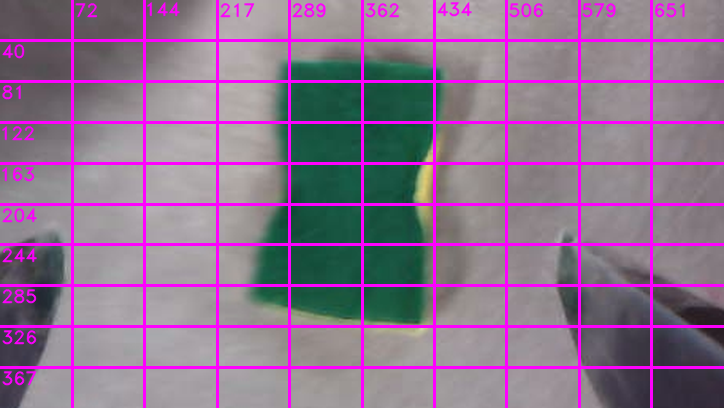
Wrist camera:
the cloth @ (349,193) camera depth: 27 cm
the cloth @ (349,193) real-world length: 10 cm
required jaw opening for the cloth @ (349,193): 6 cm
